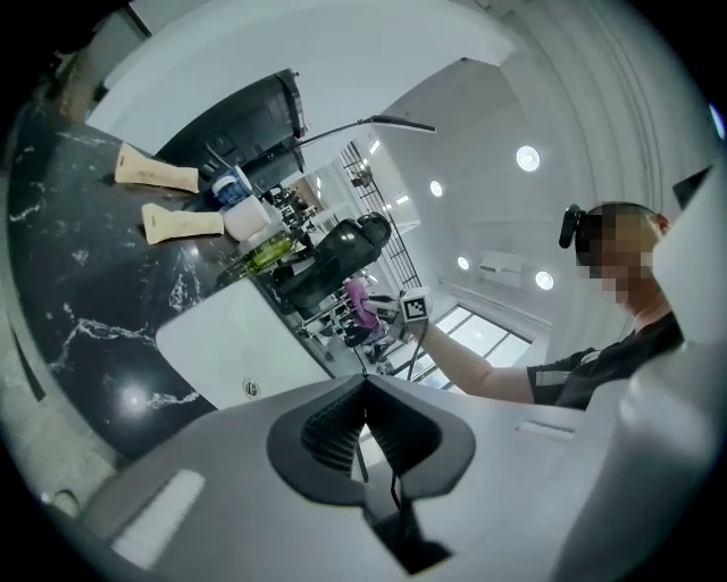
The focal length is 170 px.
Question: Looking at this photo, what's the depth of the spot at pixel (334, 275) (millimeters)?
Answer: 997 mm

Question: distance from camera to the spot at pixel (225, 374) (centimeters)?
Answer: 29.1 cm

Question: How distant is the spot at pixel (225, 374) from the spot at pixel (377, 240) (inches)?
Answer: 36.5 in

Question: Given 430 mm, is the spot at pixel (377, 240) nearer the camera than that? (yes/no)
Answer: No

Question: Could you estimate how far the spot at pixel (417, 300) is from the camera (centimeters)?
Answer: 41.7 cm

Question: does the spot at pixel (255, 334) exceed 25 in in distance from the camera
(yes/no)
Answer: No

